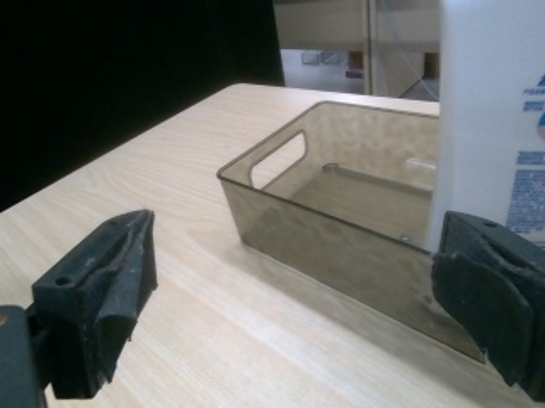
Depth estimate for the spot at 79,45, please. 1.178 m.
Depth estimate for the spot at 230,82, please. 1.601 m.
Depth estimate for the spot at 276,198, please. 0.259 m.
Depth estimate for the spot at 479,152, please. 0.168 m.
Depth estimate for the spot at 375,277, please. 0.236 m.
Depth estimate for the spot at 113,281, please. 0.073 m.
